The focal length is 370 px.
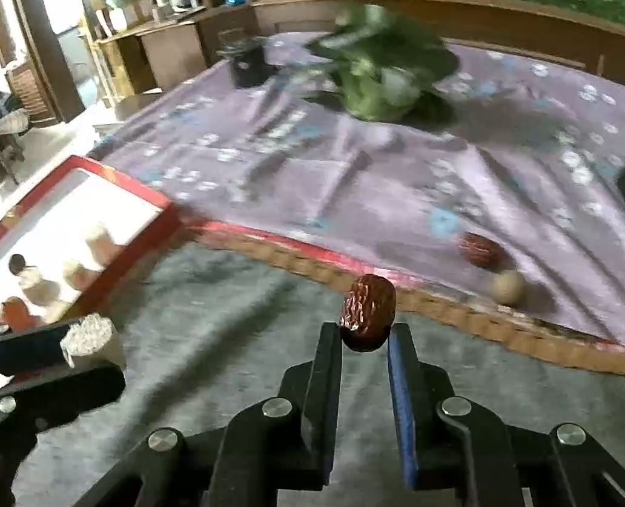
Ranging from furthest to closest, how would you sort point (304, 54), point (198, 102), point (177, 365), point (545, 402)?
point (304, 54) → point (198, 102) → point (177, 365) → point (545, 402)

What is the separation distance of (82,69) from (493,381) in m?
4.50

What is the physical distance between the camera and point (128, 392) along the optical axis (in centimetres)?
20.3

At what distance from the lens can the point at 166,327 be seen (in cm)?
23.3

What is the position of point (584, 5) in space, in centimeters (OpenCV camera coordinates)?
(79.6, -76.0, 71.4)

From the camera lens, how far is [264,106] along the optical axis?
434 mm

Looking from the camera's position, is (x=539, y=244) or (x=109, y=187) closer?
(x=539, y=244)

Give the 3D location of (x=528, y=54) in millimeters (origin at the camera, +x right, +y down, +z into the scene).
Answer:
(660, -628, 904)

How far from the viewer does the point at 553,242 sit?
0.22 meters

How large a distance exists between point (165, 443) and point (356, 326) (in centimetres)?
7.1

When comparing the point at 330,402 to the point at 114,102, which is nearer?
the point at 330,402

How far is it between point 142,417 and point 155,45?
1.75 m

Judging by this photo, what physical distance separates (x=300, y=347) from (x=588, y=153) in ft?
1.06

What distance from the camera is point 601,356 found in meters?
0.15

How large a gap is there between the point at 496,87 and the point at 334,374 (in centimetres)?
43.7

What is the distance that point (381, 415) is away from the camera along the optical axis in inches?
6.81

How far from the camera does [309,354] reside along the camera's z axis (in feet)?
0.67

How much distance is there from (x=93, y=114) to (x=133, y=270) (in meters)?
3.54

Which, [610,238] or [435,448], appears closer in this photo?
[435,448]

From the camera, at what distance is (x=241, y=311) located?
226mm

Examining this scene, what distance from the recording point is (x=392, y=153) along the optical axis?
12.54 inches

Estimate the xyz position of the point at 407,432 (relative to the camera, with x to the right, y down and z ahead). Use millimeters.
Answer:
(20, 40, 74)

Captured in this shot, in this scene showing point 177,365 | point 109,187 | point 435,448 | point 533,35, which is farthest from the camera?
point 533,35
